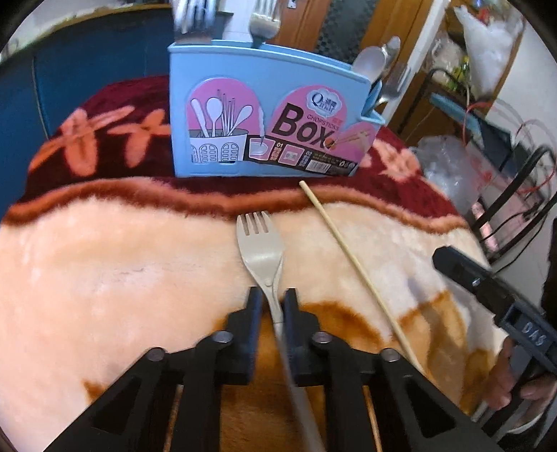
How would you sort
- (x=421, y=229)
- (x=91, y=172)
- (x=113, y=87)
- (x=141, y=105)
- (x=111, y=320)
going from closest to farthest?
1. (x=111, y=320)
2. (x=91, y=172)
3. (x=421, y=229)
4. (x=141, y=105)
5. (x=113, y=87)

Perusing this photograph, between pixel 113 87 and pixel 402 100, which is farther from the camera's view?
pixel 402 100

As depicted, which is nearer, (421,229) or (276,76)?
(276,76)

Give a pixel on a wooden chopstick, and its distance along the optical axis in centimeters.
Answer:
(355, 263), 15.0 centimeters

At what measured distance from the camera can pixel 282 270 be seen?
135mm

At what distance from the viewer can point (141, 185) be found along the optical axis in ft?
0.482

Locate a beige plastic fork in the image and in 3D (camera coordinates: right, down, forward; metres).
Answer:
(260, 250), at (-0.011, 0.014, 0.133)

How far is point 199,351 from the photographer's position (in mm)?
66

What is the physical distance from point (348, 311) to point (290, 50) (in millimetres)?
218

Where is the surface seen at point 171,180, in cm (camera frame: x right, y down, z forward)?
(-8.4, -3.7, 15.9)

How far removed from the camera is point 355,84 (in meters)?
0.134

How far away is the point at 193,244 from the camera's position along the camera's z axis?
131mm

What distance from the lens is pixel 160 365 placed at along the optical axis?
0.190 feet

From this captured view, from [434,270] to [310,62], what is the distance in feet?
0.668

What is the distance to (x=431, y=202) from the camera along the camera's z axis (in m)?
0.244

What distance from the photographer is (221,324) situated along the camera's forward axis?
0.107 m

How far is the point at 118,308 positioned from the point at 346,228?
16.9cm

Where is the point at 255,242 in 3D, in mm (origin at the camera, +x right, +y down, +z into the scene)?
(-14, 10, 136)

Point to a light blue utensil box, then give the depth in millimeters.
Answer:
(265, 113), 142 millimeters

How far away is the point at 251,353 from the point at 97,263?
0.112 metres
